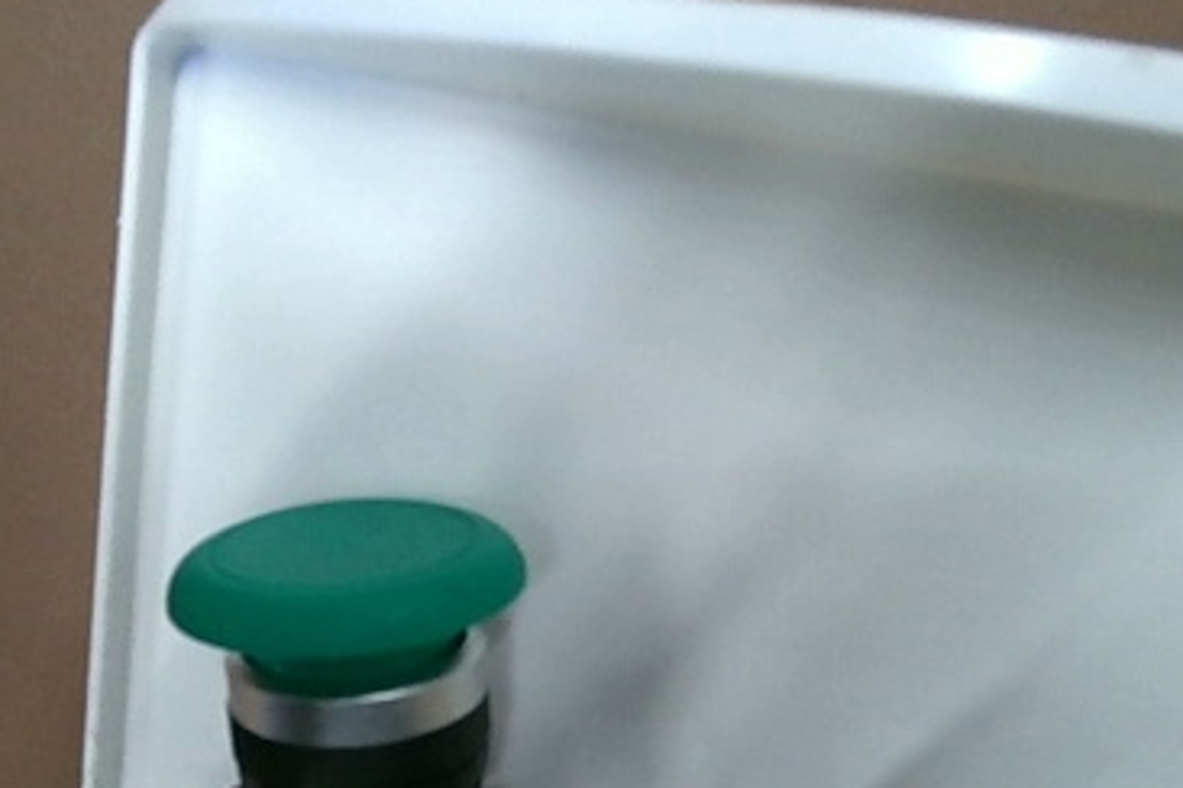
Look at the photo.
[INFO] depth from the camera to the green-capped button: 162 mm
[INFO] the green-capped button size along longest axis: 48 mm
